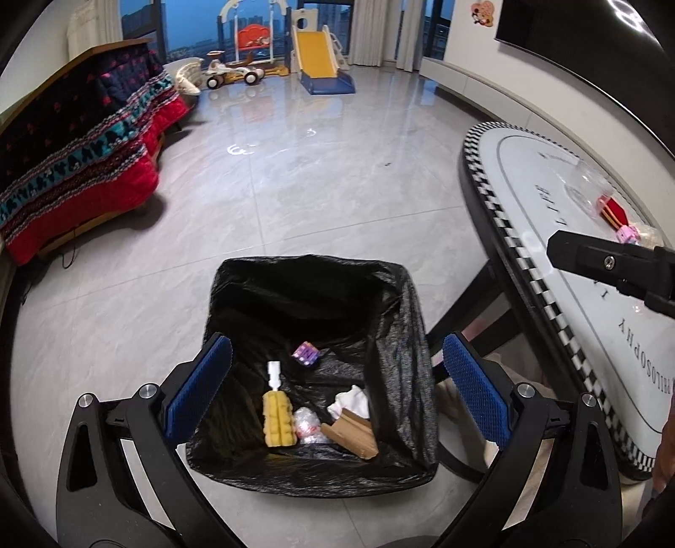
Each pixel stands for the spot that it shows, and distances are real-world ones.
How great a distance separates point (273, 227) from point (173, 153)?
83.1cm

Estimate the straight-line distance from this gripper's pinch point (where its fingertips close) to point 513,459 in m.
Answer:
0.101

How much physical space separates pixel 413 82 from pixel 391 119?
1.446 meters

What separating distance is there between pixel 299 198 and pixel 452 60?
2234mm

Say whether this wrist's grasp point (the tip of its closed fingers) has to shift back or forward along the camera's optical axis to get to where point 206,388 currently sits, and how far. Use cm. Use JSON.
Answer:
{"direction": "back", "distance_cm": 5.1}

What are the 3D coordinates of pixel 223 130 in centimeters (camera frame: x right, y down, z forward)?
(-61.9, -73.7, 114.5)

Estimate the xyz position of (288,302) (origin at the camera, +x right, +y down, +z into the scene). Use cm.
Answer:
(-8.7, 5.7, 43.7)

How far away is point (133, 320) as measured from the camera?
512 mm

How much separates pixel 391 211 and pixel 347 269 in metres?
0.475

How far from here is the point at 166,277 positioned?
59.8cm

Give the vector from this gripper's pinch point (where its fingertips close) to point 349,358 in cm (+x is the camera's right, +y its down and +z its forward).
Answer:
(1.9, 14.4, 37.0)

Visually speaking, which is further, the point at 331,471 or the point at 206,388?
the point at 331,471

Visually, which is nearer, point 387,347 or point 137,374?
point 387,347

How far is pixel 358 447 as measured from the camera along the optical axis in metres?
0.362

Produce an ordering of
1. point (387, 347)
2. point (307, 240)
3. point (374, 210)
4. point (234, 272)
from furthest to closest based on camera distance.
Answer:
point (374, 210), point (307, 240), point (234, 272), point (387, 347)

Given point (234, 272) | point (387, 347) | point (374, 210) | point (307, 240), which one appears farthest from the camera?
point (374, 210)

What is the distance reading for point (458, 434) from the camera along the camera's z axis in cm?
41.5

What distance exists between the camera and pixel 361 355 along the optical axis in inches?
19.52

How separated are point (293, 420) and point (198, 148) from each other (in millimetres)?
1212

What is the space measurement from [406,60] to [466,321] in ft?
11.948

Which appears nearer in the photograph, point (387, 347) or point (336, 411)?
point (387, 347)

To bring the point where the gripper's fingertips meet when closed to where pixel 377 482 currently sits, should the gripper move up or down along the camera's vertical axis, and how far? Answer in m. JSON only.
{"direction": "down", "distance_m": 0.213}

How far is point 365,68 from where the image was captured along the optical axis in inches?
96.39

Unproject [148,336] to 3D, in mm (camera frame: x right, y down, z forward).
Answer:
(-466, 164, 495)

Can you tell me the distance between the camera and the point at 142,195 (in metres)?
0.631

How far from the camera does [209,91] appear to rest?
69.00 inches

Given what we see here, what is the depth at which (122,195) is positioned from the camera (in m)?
0.581
